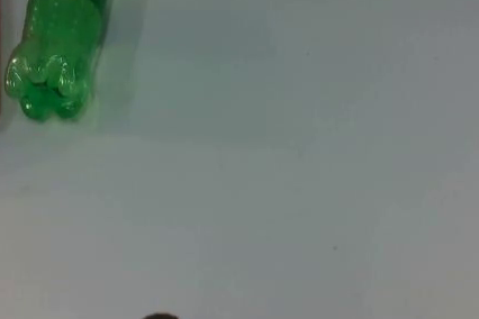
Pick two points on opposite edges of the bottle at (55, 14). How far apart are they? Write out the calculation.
True span ≈ 5.9 cm
Edge pixels: (27, 9), (104, 23)
Span in the image = √((104 − 27)² + (23 − 9)²) = 78 px
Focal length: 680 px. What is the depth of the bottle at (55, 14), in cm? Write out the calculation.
Distance = focal length × true span ÷ span in the image = 680 × 5.9 ÷ 78 = 51.4 cm
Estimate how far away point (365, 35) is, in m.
0.58
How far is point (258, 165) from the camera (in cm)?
49.4
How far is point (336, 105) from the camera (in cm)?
53.2
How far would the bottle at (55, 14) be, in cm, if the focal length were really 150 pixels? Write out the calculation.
Distance = focal length × true span ÷ span in the image = 150 × 5.9 ÷ 78 = 11.3 cm
